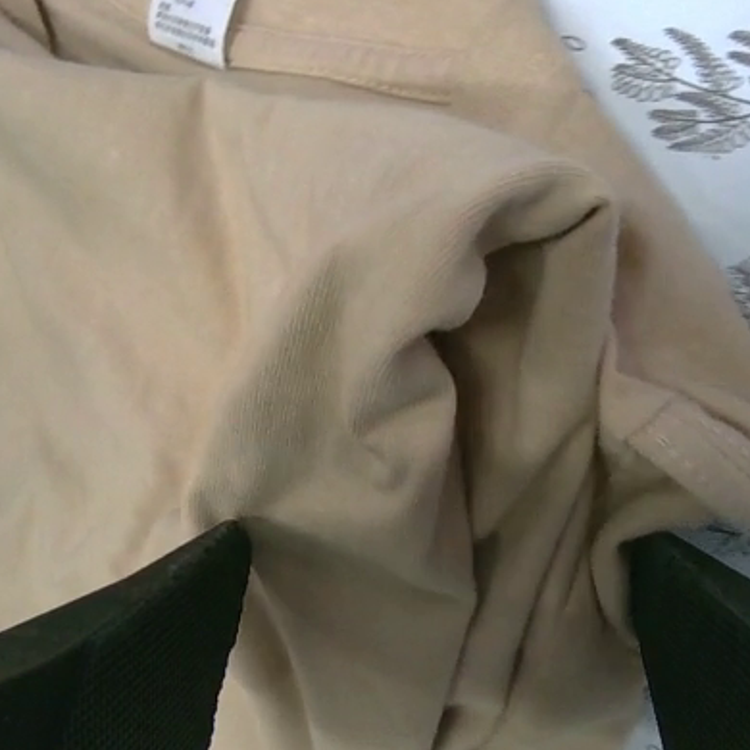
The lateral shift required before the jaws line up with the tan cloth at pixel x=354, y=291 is 0.013 metres left.
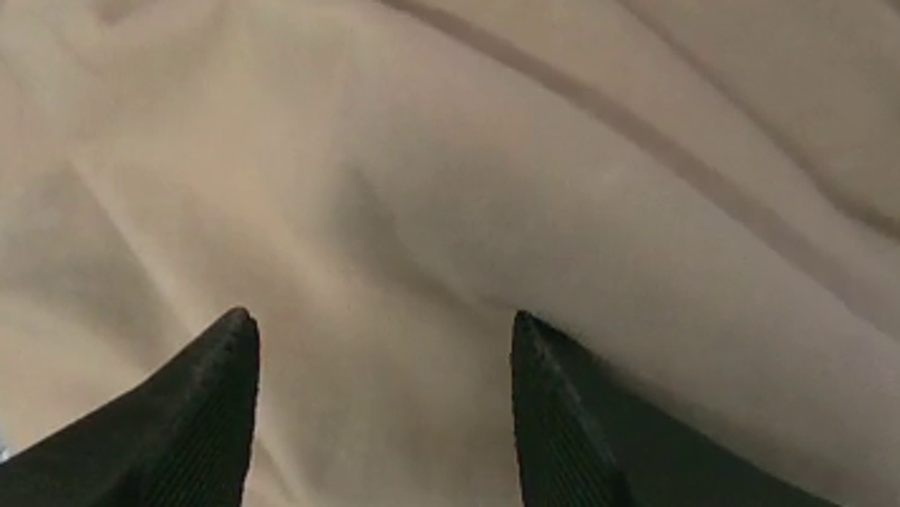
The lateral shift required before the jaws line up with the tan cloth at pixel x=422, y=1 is 0.007 metres right.
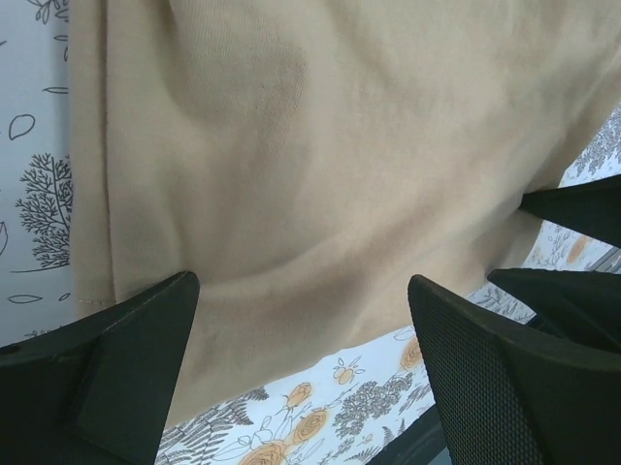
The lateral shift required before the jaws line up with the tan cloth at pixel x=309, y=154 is 0.004 metres right.
